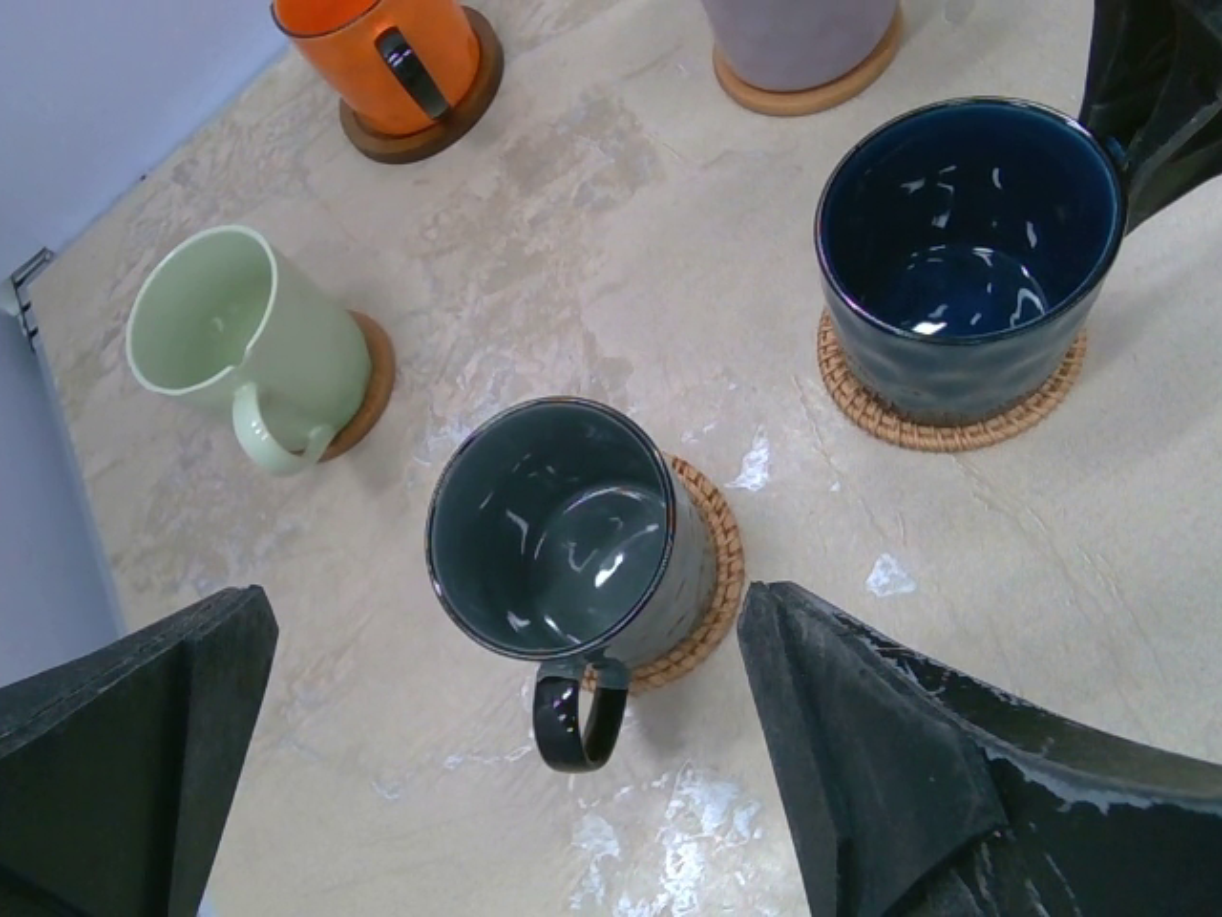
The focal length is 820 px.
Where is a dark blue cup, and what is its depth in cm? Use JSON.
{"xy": [970, 214], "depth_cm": 29.9}
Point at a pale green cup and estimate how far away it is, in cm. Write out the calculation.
Position in the image: (199, 323)
Opposite edges: (152, 271), (344, 423)
Apparent size = √((344 - 152)² + (423 - 271)²) = 245 px
Real size ≈ 11.5 cm
Distance from the camera = focal length · real size / apparent size = 820 · 11.5 / 245 = 38.5 cm
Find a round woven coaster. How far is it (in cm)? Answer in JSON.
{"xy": [919, 438], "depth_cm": 32.3}
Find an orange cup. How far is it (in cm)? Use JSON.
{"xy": [390, 48], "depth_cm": 40.5}
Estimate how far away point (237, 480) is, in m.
0.459
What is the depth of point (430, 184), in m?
0.475
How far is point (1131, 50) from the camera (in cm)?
23.0
